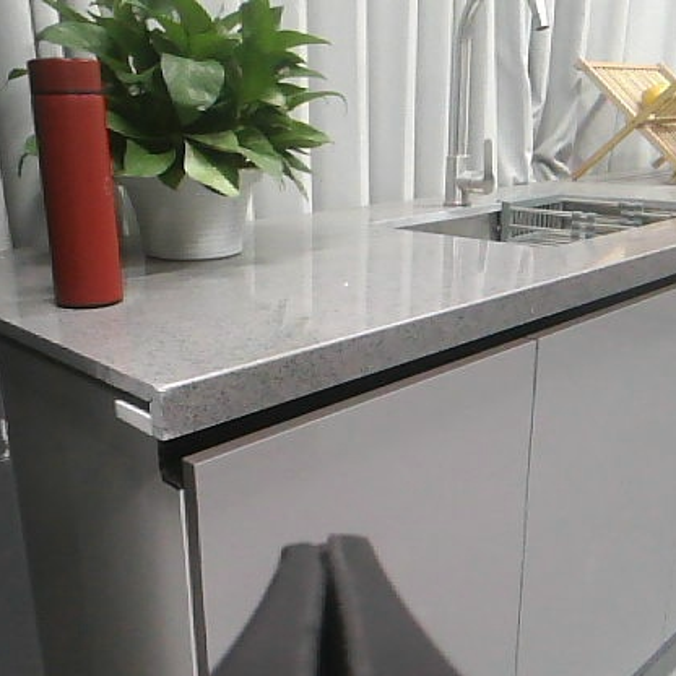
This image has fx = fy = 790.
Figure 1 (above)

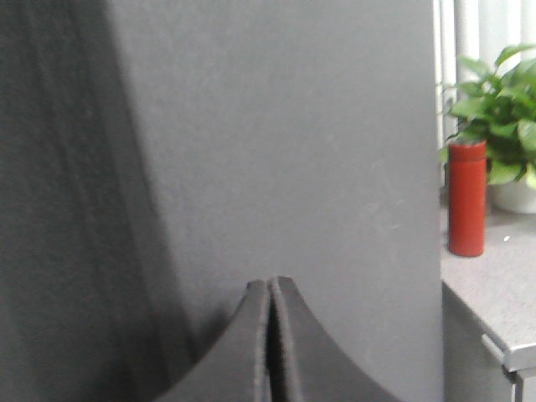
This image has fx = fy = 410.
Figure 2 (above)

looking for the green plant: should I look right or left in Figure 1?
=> left
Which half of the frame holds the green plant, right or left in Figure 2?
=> right
